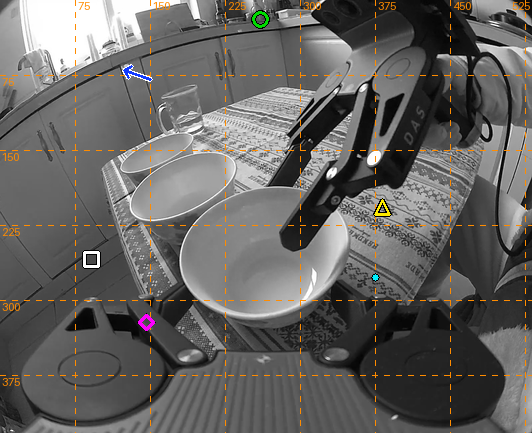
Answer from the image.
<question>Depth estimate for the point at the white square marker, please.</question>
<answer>The point at the white square marker has a depth from the camera of 975 millimeters.</answer>
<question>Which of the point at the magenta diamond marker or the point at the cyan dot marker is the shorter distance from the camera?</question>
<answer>Checking the point at the magenta diamond marker against the point at the cyan dot marker, the one with less depth is the point at the magenta diamond marker.</answer>
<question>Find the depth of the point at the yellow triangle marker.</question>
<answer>The point at the yellow triangle marker appears at a camera distance of 232 millimeters.</answer>
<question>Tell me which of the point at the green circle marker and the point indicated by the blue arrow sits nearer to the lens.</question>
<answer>Looking at the point at the green circle marker and the point indicated by the blue arrow, what sits nearer the lens is the point indicated by the blue arrow.</answer>
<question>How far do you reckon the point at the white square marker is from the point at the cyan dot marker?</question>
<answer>A string stretched from the point at the white square marker to the point at the cyan dot marker would measure 1222 millimeters.</answer>
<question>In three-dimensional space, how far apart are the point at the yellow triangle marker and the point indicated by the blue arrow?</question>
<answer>The real-world distance between the point at the yellow triangle marker and the point indicated by the blue arrow is approximately 1014 millimeters.</answer>
